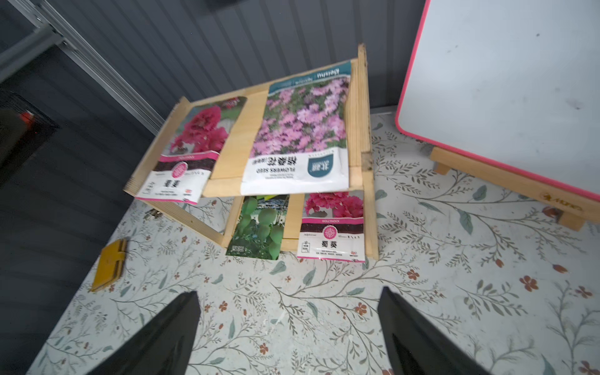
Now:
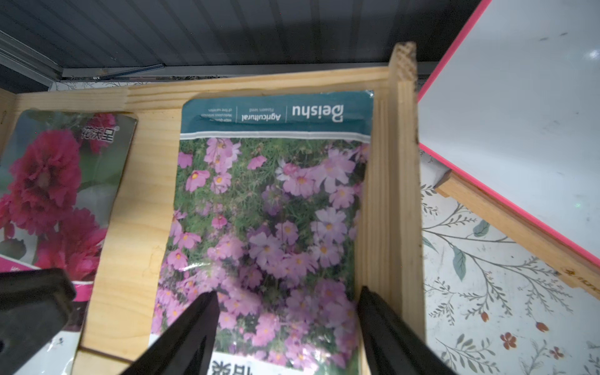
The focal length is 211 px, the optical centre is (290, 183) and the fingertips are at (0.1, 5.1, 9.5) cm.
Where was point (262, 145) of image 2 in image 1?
[304, 87]
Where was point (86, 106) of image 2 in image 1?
[224, 98]
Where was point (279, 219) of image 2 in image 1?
[310, 104]
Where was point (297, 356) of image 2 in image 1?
[318, 146]
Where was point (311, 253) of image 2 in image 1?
[324, 110]
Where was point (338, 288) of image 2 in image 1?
[336, 116]
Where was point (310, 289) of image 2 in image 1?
[324, 123]
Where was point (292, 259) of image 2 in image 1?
[316, 115]
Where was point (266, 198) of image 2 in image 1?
[305, 99]
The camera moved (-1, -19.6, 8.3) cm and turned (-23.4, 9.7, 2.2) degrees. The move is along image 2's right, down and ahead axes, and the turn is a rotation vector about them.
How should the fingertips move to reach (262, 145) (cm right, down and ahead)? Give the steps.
Same point in image 1: (304, 87)
Lens distortion: small, but non-square pixels can throw off triangulation
Estimated depth ≈ 11.7 cm
Right of the camera = (x − centre x) × depth / focal length = (262 − 290) × 11.7 / 211 = -1.6 cm
Down from the camera = (y − centre y) × depth / focal length = (145 − 183) × 11.7 / 211 = -2.1 cm
Offset = (right, down, depth) − fingertips = (-1.6, -2.1, 11.7) − (0.1, 5.1, 9.5) = (-1.7, -7.2, 2.2) cm
If I closed now, would that point be between the fingertips? no
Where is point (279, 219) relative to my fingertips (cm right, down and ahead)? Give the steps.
Same point in image 1: (310, 104)
Lens distortion: small
With the camera's turn undone = (310, 104) rotated by (23.4, -9.7, -2.2) degrees = (268, -20)
Parallax in y = -20 − 219 = -239 px
Pixels from centre = -20 − 183 = -203 px
Depth = (focal length × move down − pixels from centre × move ahead) / parallax = (211 × (-19.6) − (-203) × 8.3) / (-239) = (-4135.6 − (-1684.9)) / (-239) = -2450.7 / (-239) = 10.3 cm
Right of the camera ≈ -0.6 cm
Down from the camera ≈ 1.6 cm
Offset = (right, down, depth) − fingertips = (-0.6, 1.6, 10.3) − (0.1, 5.1, 9.5) = (-0.7, -3.5, 0.8) cm
If I closed now, would that point be between the fingertips? no
